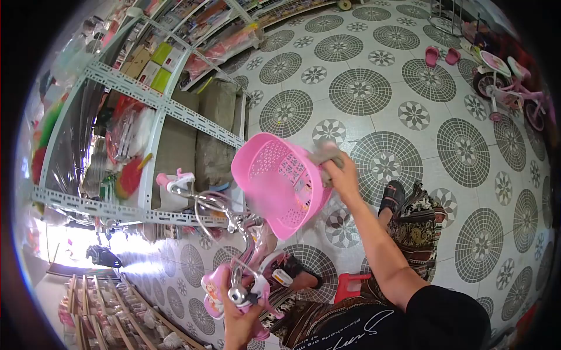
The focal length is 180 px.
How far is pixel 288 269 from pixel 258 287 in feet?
1.934

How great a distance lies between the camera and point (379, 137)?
2.650ft

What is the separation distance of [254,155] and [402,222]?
418 millimetres

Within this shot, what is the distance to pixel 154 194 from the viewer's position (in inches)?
25.72

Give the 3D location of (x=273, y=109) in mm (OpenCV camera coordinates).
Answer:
(-113, -535, 1156)

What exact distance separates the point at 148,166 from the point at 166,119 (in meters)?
0.477

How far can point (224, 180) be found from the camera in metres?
0.918

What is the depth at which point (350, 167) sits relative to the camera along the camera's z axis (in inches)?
14.77

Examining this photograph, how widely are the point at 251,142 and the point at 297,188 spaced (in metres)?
0.193

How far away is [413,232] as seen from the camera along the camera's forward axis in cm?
31.4

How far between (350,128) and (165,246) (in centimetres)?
201.8

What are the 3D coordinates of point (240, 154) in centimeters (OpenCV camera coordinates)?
(-12.9, -8.7, 45.5)

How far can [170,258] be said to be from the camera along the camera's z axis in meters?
1.443

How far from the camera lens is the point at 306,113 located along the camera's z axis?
1038 mm

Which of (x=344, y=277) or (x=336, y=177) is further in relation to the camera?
(x=344, y=277)

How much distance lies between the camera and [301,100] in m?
1.063

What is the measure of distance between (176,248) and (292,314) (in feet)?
4.813

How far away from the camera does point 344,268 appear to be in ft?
2.579

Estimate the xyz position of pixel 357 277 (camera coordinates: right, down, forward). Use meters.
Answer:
(0.309, 0.412, 0.699)

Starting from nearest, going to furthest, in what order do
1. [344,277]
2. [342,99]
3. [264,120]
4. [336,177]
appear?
[336,177] → [344,277] → [342,99] → [264,120]

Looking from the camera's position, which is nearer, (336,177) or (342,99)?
(336,177)

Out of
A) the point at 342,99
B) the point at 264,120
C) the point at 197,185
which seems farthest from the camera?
the point at 264,120

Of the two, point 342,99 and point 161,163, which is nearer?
point 161,163
